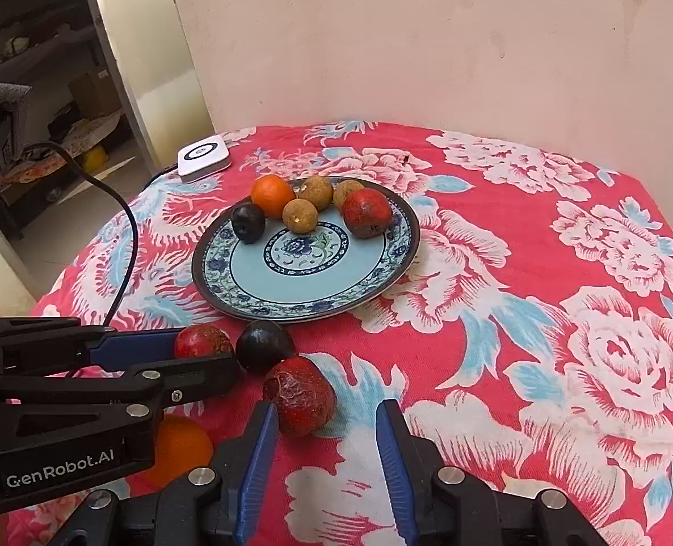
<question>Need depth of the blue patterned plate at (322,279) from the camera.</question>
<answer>Roughly 207 millimetres</answer>
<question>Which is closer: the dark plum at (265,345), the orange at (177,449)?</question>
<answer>The orange</answer>
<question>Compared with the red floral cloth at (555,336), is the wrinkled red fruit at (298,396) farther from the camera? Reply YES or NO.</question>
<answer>NO</answer>
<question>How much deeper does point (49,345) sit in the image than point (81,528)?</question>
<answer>Roughly 71 millimetres</answer>
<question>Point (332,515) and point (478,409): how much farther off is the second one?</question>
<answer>Roughly 25 millimetres</answer>
